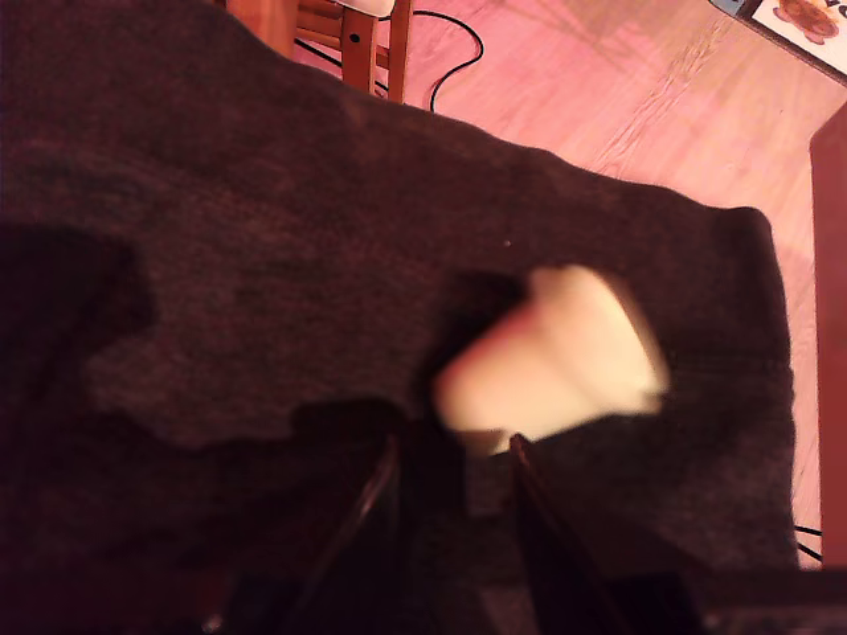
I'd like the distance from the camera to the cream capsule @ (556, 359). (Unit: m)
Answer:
About 0.152 m
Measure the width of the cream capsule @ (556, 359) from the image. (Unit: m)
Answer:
About 0.039 m
